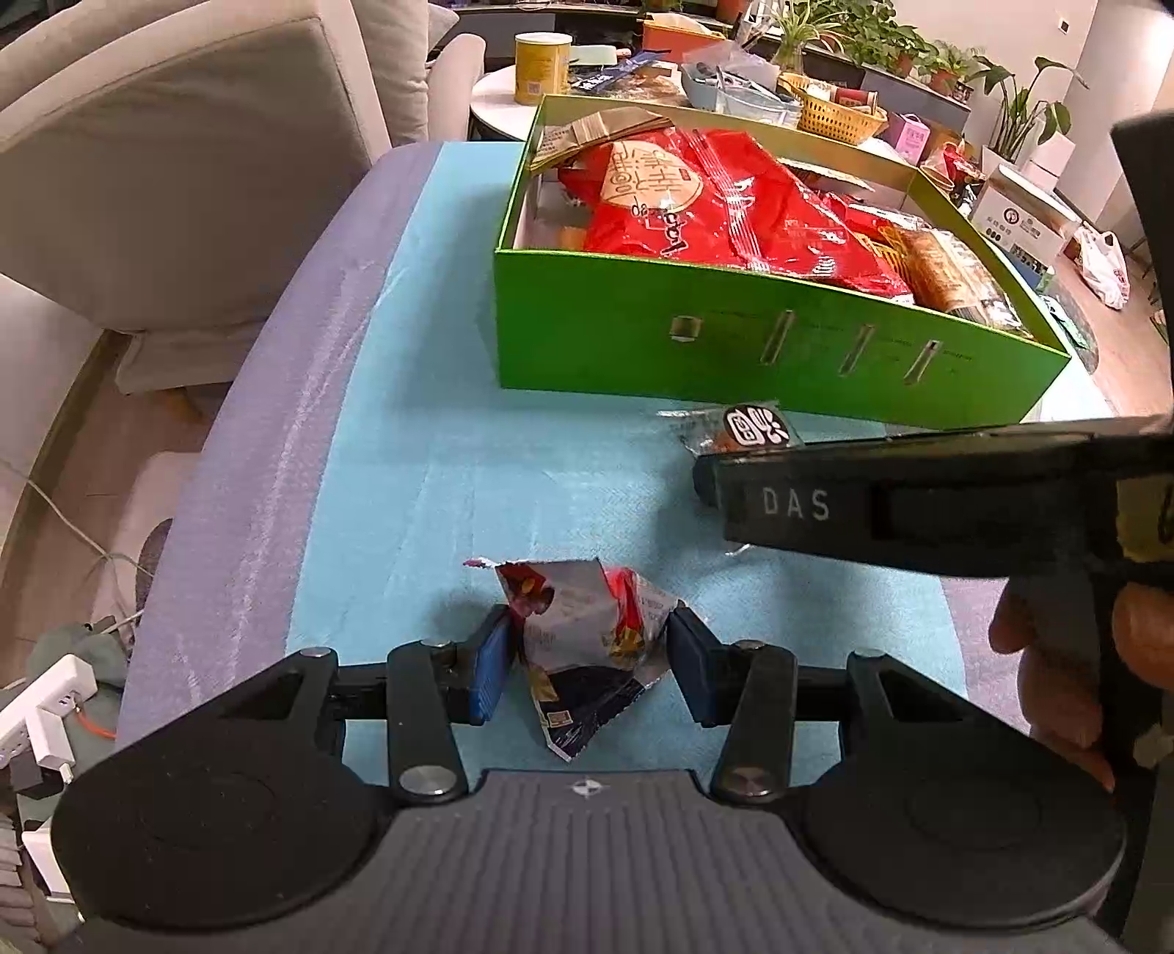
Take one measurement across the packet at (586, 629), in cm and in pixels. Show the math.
Actual size ≈ 4.2 cm
Opposite edges: (522, 659), (665, 593)
Size in pixels = sqrt((665 - 522)^2 + (659 - 593)^2) = 157 px
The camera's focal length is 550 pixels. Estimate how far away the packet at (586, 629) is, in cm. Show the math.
Depth = focal length * actual size / size in pixels = 550 * 4.2 / 157 = 14.7 cm
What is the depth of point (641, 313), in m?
0.194
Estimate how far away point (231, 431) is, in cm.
20.5
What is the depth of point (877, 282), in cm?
19.6
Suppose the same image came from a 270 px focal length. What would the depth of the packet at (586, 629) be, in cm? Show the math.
Depth = focal length * actual size / size in pixels = 270 * 4.2 / 157 = 7.2 cm
